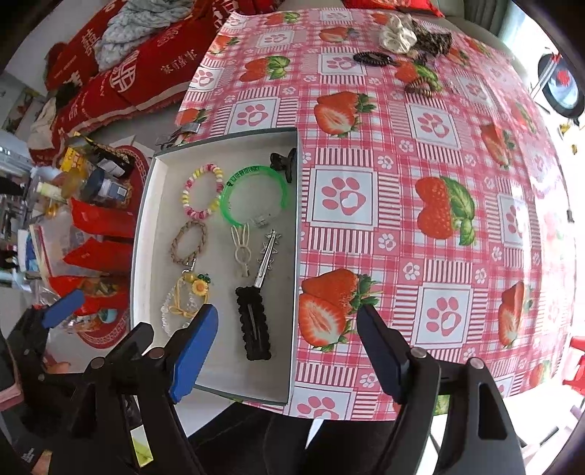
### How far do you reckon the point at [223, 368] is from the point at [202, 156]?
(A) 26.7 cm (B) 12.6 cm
A

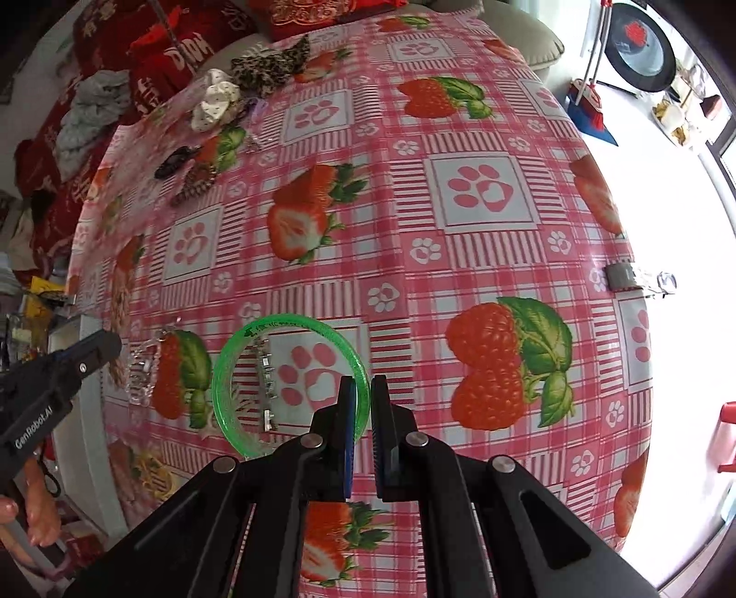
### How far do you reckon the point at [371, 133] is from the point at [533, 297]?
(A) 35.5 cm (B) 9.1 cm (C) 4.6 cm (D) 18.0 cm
D

